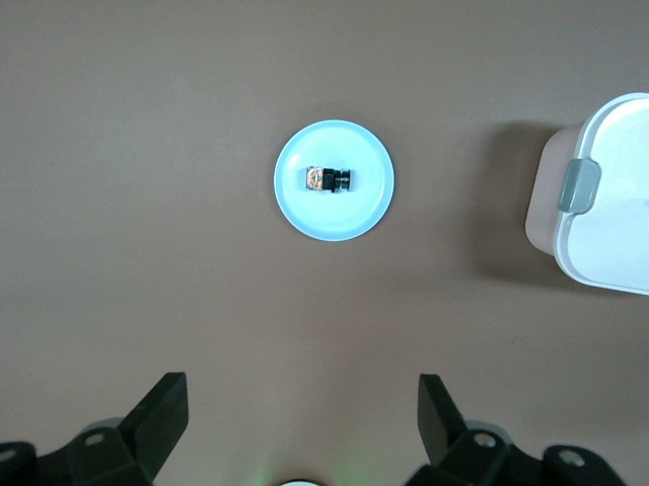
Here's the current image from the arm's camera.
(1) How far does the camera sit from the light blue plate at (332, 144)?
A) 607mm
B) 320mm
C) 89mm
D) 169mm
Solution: A)
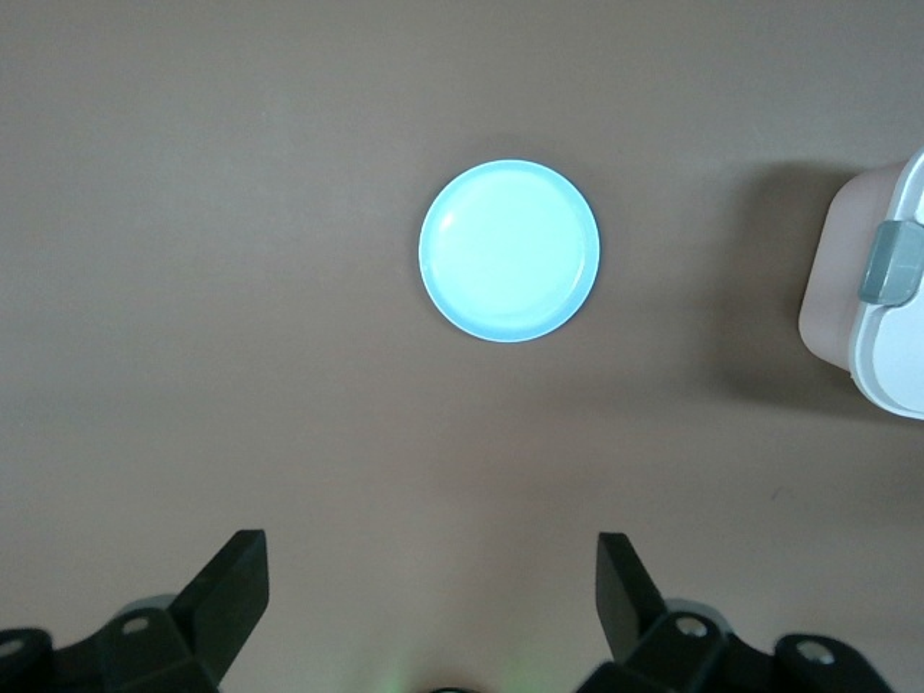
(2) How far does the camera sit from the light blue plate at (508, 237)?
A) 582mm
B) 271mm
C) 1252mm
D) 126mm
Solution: A)
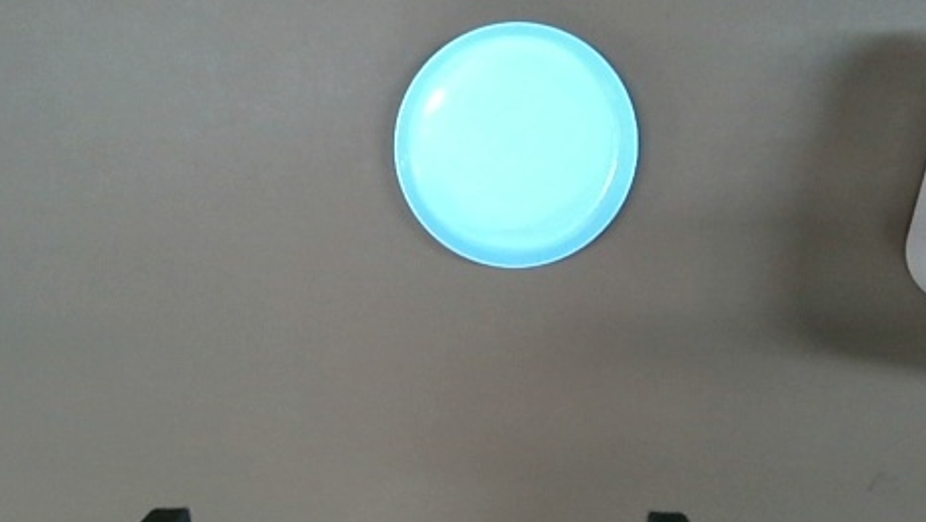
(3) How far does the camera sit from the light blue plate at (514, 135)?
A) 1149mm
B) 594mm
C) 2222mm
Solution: B)
